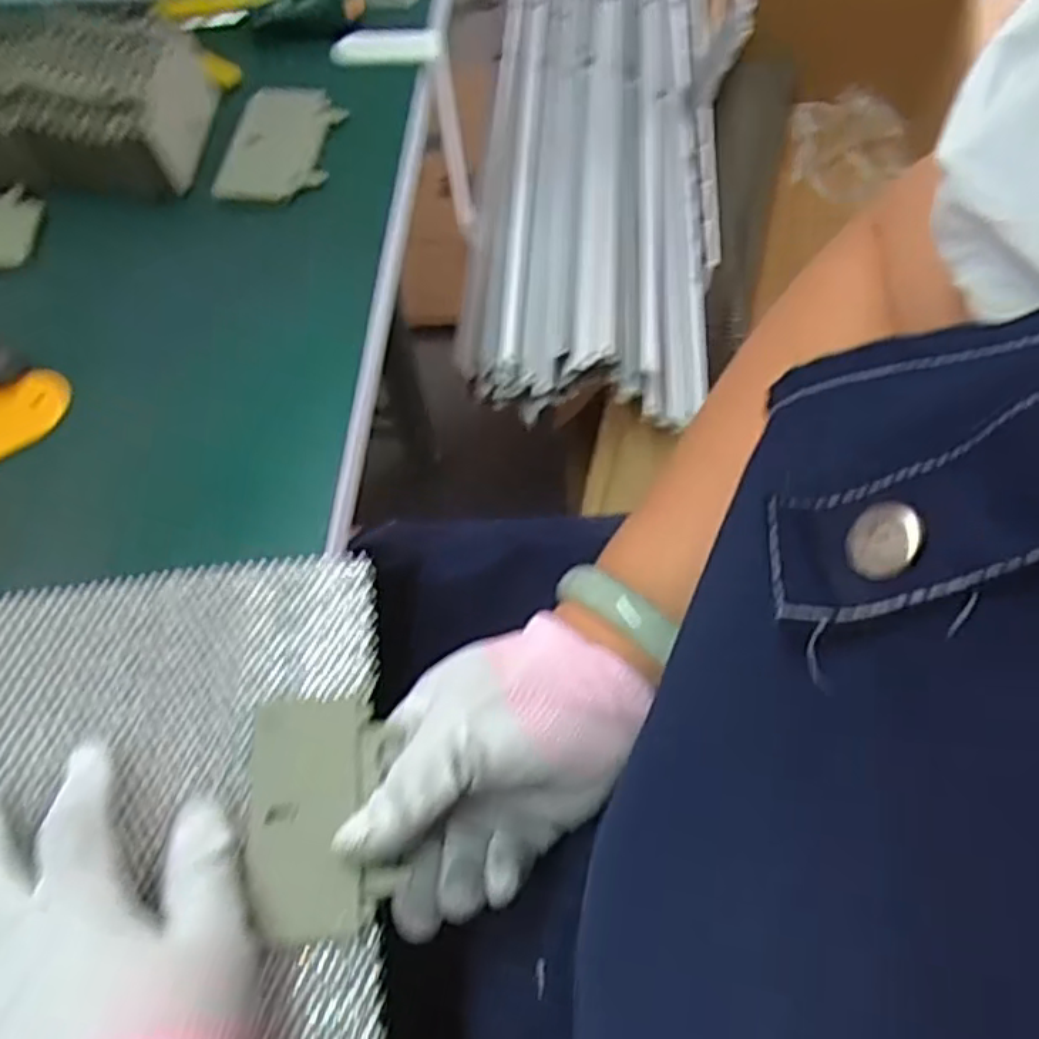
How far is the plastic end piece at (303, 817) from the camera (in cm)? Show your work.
Opposite edges: (300, 699), (334, 940)
Physical size ≈ 8.9 cm
Apparent size = √((334 - 300)² + (940 - 699)²) = 243 px
Focal length ≈ 850 px
Depth = focal length · physical size / apparent size = 850 · 8.9 / 243 = 31.1 cm
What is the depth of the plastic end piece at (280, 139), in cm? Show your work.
Opposite edges: (212, 196), (347, 111)
Physical size ≈ 8.9 cm
Apparent size = √((347 - 212)² + (196 - 111)²) = 160 px
Depth = focal length · physical size / apparent size = 850 · 8.9 / 160 = 47.3 cm
